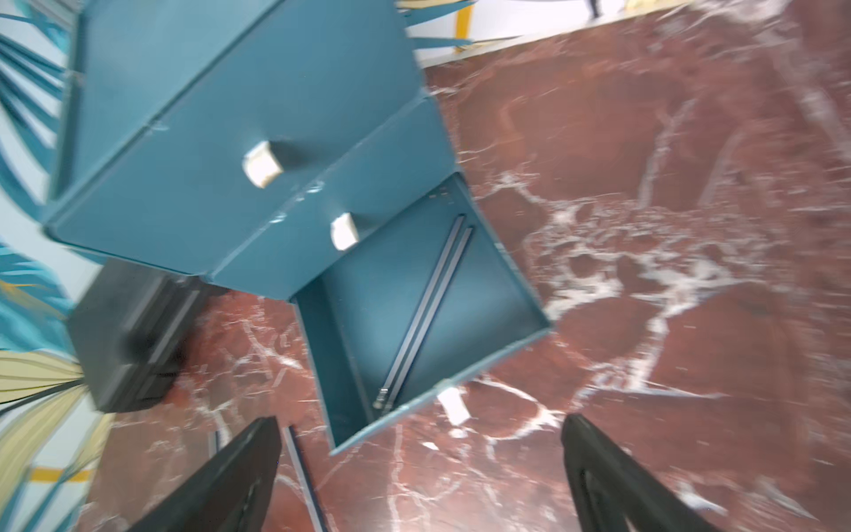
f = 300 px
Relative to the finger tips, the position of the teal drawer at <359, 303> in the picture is higher.
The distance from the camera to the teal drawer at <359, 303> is 32.1 cm.
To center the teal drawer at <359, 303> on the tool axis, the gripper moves 6.5 cm to the left and 9.3 cm down.
